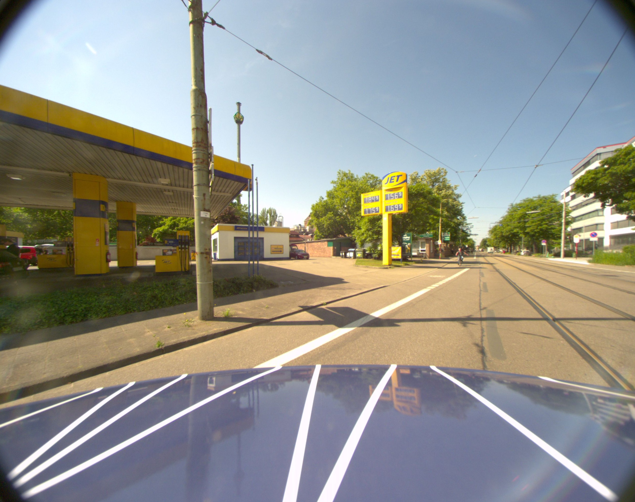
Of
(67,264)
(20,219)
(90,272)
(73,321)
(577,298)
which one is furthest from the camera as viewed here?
(20,219)

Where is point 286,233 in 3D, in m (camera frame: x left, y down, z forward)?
(4.44, -2.77, 31.11)

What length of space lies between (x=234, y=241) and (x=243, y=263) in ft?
19.0

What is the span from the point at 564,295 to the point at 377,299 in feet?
22.3

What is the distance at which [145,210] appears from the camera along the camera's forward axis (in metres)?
19.0

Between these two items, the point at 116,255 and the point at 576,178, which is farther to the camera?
the point at 576,178

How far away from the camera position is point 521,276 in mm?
13608

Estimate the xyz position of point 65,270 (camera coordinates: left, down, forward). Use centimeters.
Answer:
(1631, 107, 1434)

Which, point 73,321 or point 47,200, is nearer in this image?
point 73,321

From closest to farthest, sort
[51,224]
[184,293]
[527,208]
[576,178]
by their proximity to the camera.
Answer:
[184,293] < [576,178] < [51,224] < [527,208]

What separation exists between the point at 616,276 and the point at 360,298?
16688 millimetres

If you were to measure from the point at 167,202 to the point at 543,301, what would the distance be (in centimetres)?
2019

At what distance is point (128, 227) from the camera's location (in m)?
15.7

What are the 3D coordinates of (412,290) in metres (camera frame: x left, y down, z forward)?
(-4.03, 1.58, 9.63)

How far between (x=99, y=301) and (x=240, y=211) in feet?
159

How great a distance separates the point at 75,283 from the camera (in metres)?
9.38

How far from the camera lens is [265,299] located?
295 inches

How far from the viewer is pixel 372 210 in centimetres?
2004

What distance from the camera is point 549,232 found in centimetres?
4196

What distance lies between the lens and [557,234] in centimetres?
4075

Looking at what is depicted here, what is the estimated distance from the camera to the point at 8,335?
13.5 ft

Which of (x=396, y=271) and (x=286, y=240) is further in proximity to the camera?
(x=286, y=240)

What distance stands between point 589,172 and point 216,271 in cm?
3109
